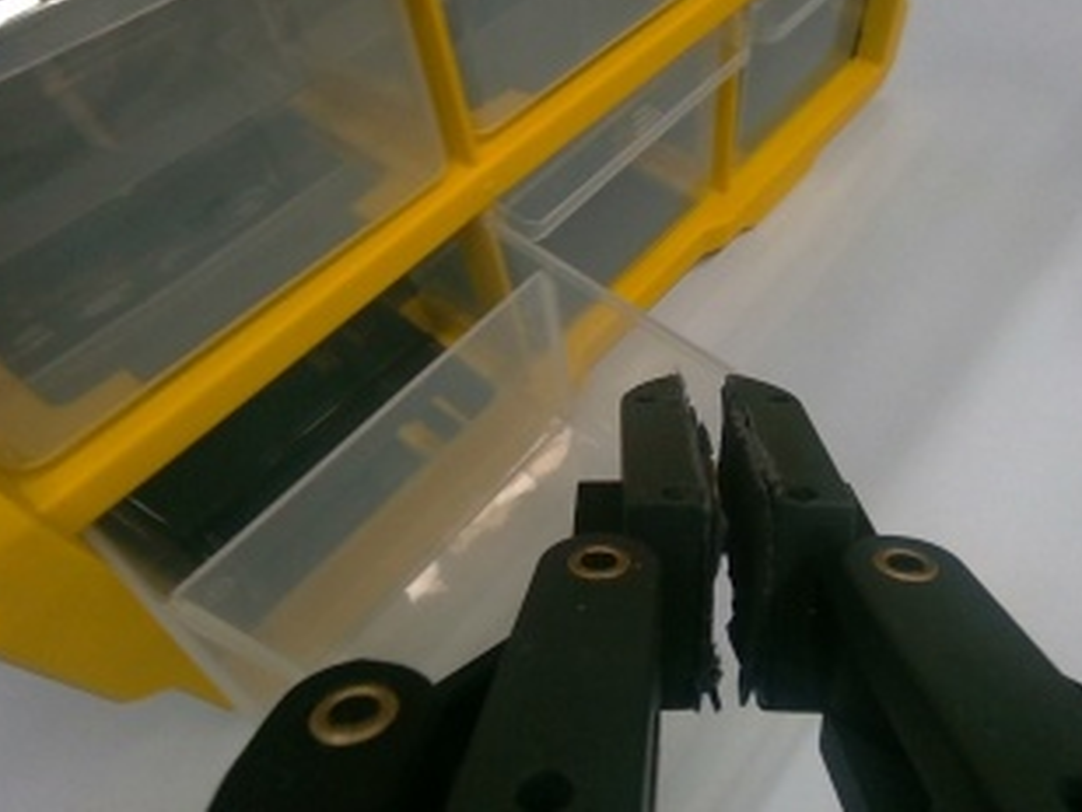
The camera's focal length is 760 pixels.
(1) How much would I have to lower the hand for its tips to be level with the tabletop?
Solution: 150 mm
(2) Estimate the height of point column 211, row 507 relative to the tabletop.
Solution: 33 mm
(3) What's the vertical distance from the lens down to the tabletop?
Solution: 249 mm
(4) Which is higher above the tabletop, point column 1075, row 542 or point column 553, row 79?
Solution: point column 553, row 79
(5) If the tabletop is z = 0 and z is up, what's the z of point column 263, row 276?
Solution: 130 mm
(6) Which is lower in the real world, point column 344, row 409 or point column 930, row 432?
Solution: point column 930, row 432
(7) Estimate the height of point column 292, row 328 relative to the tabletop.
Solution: 118 mm
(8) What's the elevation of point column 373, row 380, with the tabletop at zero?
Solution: 23 mm
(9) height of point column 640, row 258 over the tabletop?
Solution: 27 mm
